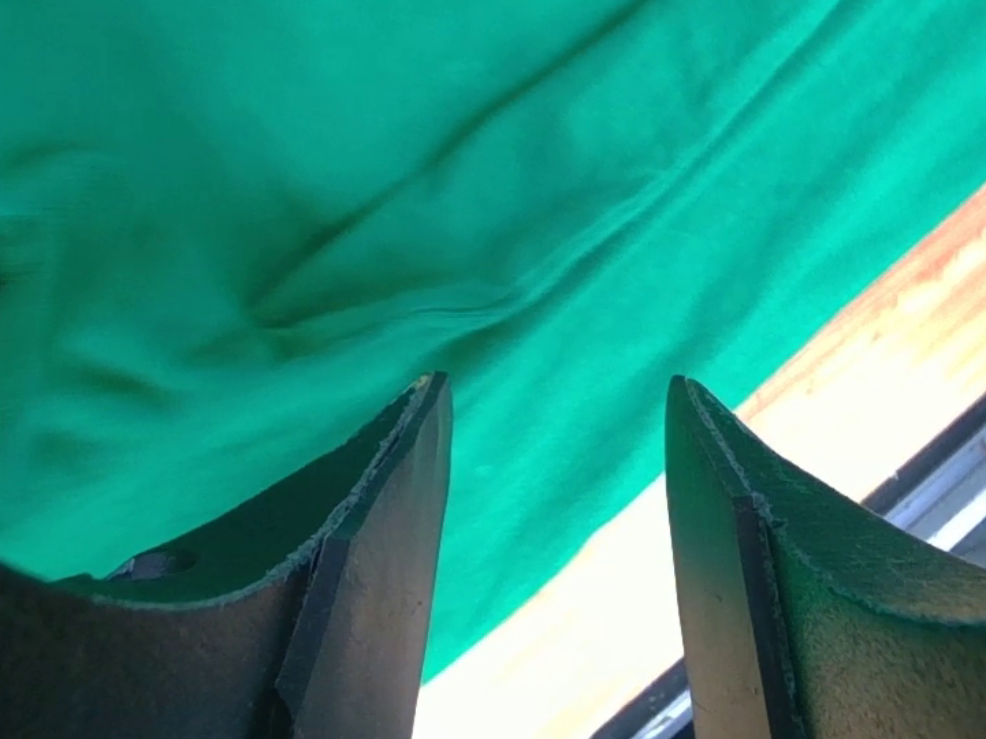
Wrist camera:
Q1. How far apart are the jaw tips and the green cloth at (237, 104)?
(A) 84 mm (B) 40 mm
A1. (A)

